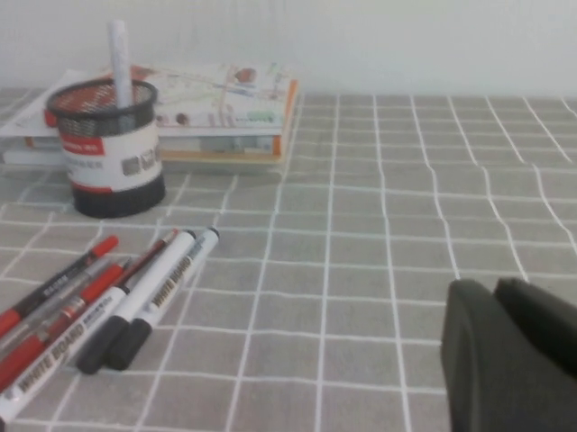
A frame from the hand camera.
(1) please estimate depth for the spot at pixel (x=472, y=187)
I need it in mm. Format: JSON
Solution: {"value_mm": 523}
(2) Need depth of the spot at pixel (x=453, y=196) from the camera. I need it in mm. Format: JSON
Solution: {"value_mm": 510}
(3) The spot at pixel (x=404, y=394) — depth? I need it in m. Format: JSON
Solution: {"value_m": 0.314}
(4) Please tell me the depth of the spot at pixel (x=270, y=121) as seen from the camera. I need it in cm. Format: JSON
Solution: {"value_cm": 54.8}
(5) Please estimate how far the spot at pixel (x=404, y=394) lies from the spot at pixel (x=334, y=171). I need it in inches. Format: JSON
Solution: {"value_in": 11.3}
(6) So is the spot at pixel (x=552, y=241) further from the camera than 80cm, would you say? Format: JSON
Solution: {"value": false}
